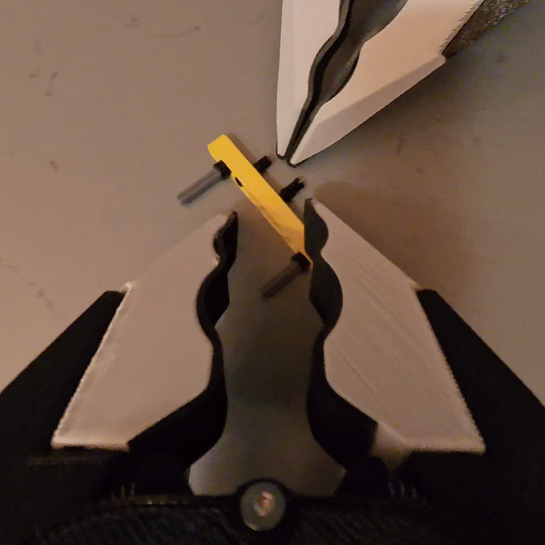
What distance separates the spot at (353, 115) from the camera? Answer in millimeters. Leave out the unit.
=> 142
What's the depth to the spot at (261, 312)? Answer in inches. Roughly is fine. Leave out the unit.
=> 6
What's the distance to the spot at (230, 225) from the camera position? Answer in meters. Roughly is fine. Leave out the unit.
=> 0.12
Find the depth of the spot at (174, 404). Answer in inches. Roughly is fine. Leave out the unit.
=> 3
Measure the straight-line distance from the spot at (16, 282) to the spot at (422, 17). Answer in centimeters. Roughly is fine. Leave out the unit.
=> 16
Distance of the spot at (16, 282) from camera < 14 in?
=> Yes.
